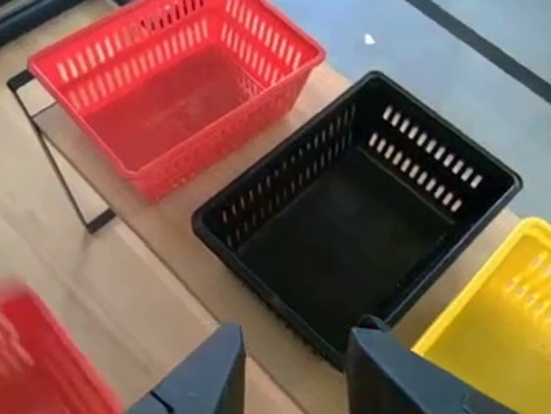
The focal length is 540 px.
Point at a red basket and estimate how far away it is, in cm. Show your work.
Position in the image: (177, 77)
Edges: (86, 134), (274, 9)
Size in pixels = sqrt((274 - 86)^2 + (134 - 9)^2) = 226 px
Real size ≈ 16.1 cm
Depth = focal length * real size / size in pixels = 540 * 16.1 / 226 = 38.5 cm
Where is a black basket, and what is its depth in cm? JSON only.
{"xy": [340, 226], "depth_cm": 35.2}
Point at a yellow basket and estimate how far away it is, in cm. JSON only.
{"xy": [548, 335], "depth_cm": 31.8}
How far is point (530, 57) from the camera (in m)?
1.72
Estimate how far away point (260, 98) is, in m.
0.35
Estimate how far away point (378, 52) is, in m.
1.69
